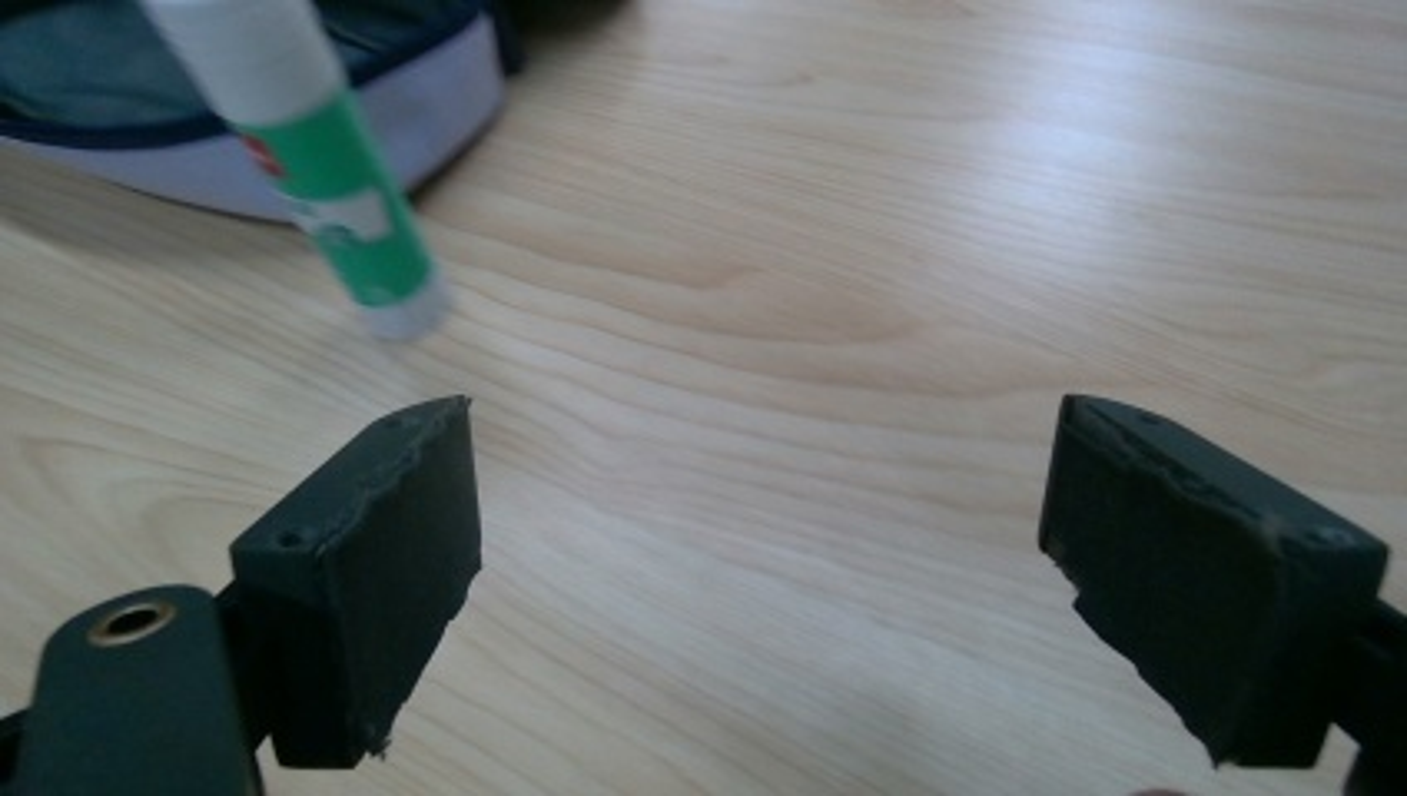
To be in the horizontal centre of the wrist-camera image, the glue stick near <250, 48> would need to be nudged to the right.
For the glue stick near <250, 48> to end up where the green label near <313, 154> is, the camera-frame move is 0.1 in to the right, 0.6 in down and 0.7 in forward.
